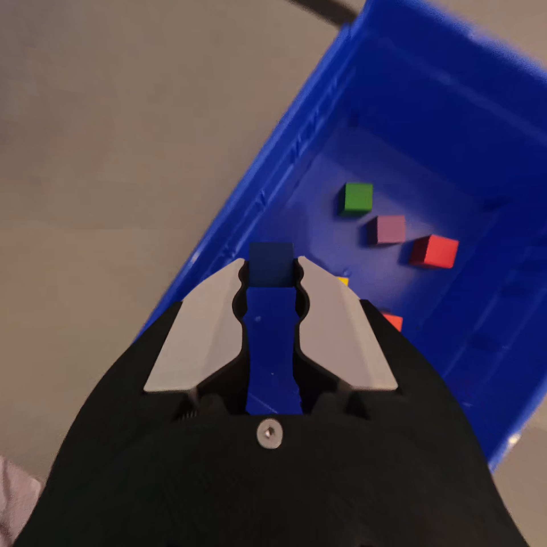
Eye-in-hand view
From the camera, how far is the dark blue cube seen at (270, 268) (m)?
approx. 0.127m
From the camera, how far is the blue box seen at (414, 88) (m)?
approx. 0.174m
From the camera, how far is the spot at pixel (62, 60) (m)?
approx. 0.249m
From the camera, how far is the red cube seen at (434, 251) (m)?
approx. 0.205m
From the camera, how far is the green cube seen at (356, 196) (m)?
approx. 0.208m
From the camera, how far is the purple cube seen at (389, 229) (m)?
approx. 0.208m
